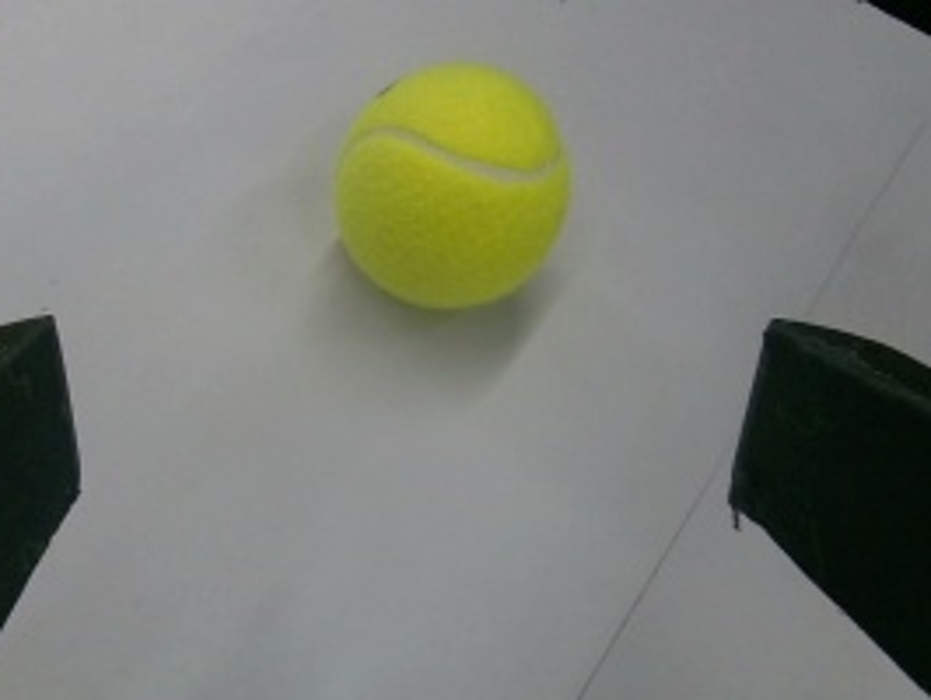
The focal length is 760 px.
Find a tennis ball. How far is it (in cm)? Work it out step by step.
Position in the image: (453, 169)
Edge pixels: (453, 64), (453, 306)
Span in the image = 306 - 64 = 242 px
True span ≈ 6.3 cm
Distance from the camera = focal length * true span / span in the image = 760 * 6.3 / 242 = 19.8 cm
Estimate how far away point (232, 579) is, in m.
0.195
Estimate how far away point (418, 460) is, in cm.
21.7
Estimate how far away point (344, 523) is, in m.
0.206
